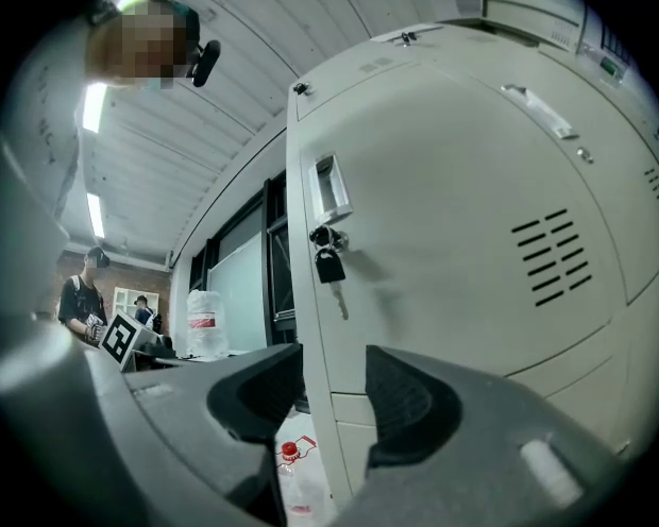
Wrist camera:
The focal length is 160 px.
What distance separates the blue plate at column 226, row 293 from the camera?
Blue plate not found
